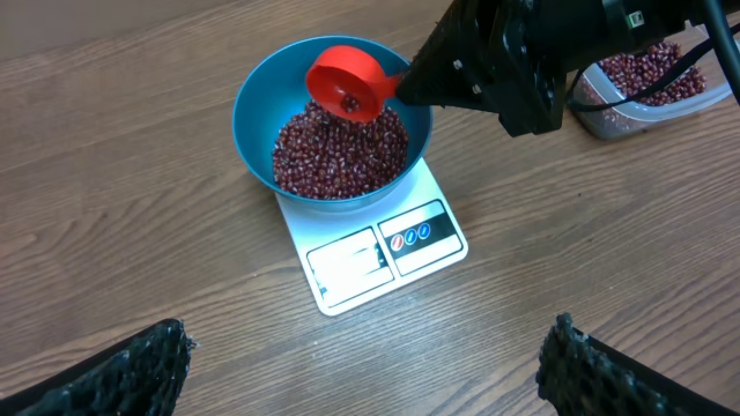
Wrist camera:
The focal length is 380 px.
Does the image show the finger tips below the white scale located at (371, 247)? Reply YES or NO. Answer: YES
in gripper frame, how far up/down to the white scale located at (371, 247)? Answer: 0.117 m down
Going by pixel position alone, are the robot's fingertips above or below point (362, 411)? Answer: above
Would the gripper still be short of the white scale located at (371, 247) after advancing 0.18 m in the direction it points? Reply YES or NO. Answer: YES
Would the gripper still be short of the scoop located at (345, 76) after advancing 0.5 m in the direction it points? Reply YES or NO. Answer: NO
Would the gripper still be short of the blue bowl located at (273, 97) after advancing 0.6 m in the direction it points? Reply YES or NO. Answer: NO
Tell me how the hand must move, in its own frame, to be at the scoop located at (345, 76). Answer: 0.020 m left, then 0.038 m up, then 0.221 m forward
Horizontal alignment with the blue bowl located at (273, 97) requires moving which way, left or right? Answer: left
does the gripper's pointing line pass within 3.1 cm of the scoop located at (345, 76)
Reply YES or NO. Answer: NO
